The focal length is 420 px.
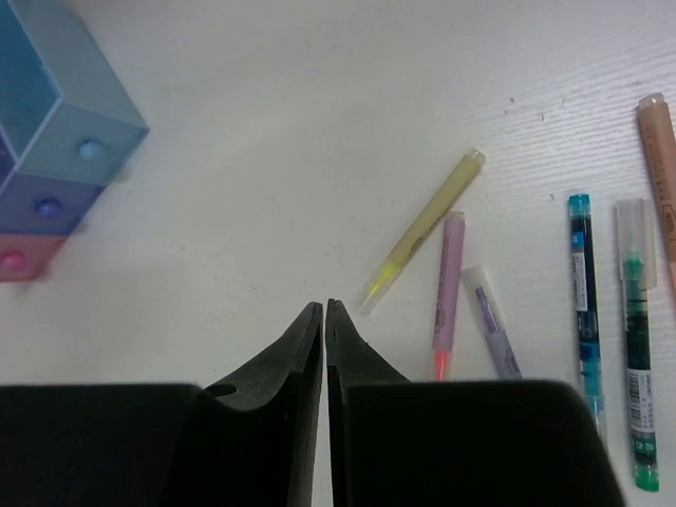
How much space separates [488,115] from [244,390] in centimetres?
21.9

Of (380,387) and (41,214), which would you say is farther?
(41,214)

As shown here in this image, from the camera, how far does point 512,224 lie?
0.231 meters

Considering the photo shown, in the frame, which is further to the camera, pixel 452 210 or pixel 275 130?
pixel 275 130

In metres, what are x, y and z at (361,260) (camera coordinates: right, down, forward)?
(0.014, 0.002, 0.271)

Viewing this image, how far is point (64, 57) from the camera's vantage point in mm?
332

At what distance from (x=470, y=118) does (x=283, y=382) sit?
21.3 cm

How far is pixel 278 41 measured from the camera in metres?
0.302

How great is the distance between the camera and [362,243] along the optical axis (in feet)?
0.888

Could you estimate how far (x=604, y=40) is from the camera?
0.696ft

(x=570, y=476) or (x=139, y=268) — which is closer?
(x=570, y=476)

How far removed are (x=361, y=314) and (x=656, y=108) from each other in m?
0.189

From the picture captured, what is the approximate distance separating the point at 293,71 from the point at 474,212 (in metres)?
0.164

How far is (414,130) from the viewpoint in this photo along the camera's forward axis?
25.6 cm

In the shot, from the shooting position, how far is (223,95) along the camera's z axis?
32.4cm

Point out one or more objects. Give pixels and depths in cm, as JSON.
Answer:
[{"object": "orange-tan pen", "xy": [660, 170], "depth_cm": 19.5}, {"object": "blue pen", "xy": [581, 306], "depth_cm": 20.9}, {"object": "yellow stick", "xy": [423, 226], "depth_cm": 24.5}, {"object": "green pen", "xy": [636, 381], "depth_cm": 19.9}, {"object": "pink pen", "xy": [449, 290], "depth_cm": 23.9}]

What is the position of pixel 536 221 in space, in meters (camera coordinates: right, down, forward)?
(0.106, -0.019, 0.226)

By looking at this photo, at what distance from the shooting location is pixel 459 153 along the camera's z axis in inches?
9.61
